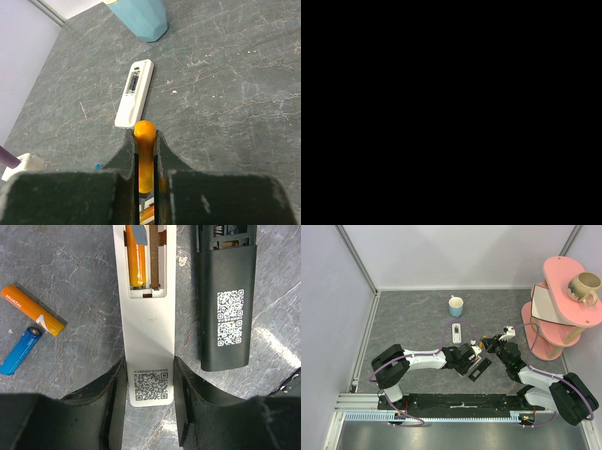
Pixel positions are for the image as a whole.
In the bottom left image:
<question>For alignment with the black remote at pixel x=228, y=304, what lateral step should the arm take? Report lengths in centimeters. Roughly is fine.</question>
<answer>5 cm to the right.</answer>
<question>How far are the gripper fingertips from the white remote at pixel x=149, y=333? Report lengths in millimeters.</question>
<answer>34 mm.</answer>
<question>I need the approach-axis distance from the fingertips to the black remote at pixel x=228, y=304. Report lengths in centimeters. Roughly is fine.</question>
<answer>2 cm.</answer>
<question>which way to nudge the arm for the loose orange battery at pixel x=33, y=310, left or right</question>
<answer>Left.</answer>
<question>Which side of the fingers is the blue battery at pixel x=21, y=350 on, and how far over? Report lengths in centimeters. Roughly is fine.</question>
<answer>9 cm to the left.</answer>
